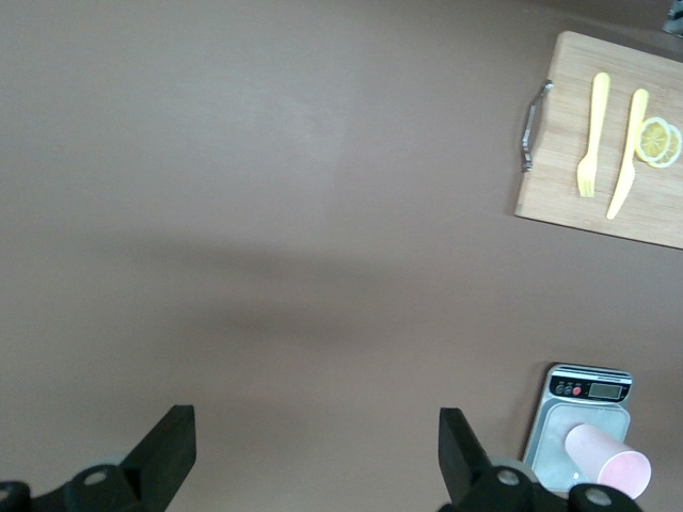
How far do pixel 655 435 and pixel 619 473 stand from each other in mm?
213

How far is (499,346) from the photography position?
59.9cm

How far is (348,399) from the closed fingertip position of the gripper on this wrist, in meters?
0.43

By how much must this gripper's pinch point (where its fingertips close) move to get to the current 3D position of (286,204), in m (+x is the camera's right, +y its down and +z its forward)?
(-0.062, -0.132, 0.349)

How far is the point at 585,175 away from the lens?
561 millimetres

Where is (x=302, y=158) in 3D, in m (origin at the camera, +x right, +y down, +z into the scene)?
(-0.052, -0.125, 0.506)

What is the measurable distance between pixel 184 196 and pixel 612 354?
65.9 cm

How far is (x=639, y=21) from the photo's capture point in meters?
0.54

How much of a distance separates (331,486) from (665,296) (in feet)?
1.91

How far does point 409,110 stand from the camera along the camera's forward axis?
0.52 m

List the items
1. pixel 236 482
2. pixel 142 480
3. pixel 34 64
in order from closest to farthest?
1. pixel 142 480
2. pixel 34 64
3. pixel 236 482

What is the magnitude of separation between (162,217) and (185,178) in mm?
54

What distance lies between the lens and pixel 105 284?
0.50 metres

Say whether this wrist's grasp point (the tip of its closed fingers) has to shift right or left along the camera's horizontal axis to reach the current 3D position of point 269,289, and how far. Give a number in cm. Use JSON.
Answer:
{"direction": "left", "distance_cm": 8.6}

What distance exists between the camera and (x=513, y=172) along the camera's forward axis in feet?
1.81

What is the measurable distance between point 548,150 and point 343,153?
277mm

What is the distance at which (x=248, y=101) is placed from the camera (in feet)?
1.59

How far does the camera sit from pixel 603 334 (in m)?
0.62

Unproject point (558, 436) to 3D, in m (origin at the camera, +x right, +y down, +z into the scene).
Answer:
(0.317, 0.261, 0.608)

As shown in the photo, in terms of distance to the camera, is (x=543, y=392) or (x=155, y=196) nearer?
(x=155, y=196)

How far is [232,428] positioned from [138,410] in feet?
0.40

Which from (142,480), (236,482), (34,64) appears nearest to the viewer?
(142,480)

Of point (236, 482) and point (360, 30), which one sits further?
point (236, 482)

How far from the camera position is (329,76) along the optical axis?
49.2 centimetres

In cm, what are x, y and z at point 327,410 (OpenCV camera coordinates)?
(-2.5, 20.8, 57.5)

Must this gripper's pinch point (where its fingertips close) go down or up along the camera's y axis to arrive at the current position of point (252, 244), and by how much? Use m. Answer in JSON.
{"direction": "up", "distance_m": 0.082}
